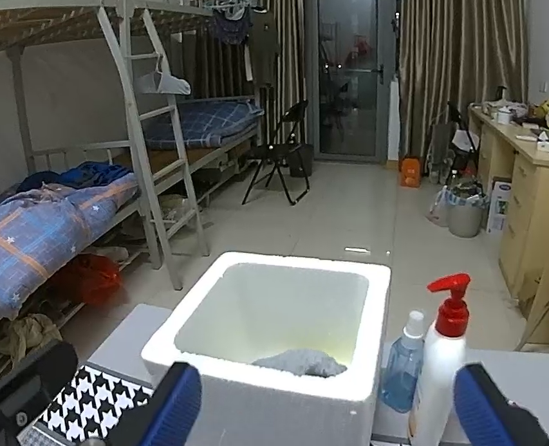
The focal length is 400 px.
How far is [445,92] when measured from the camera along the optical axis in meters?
3.25

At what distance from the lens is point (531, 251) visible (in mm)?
1556

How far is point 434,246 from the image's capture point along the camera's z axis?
2.27 metres

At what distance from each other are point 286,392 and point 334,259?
199.5 cm

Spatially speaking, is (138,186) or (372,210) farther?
(372,210)

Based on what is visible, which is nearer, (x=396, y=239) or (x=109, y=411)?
(x=109, y=411)

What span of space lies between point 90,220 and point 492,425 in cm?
173.2

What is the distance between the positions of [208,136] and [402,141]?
1801 mm

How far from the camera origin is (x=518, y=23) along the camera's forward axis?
275.3 cm

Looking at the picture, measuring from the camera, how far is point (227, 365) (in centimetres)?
26.9

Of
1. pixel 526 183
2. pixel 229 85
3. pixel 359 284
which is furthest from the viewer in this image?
pixel 229 85

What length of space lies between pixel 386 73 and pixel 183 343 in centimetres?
373.5

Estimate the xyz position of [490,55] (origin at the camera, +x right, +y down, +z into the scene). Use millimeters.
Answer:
(1895, -1593, 2990)

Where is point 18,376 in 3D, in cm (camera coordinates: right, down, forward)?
(-9.2, 5.0, 10.9)

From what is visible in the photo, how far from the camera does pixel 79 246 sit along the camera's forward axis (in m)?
1.41

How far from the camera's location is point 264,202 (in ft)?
10.14

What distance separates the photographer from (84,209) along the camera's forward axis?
1.58 m

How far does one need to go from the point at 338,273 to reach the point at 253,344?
14.2 centimetres

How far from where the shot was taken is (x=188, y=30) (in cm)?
341.5

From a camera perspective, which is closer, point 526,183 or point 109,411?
point 109,411

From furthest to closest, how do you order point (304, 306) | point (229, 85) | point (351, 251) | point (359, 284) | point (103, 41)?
point (229, 85)
point (103, 41)
point (351, 251)
point (304, 306)
point (359, 284)

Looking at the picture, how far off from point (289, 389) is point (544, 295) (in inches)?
56.92

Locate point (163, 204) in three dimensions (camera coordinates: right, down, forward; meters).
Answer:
(-0.705, -0.122, 2.447)
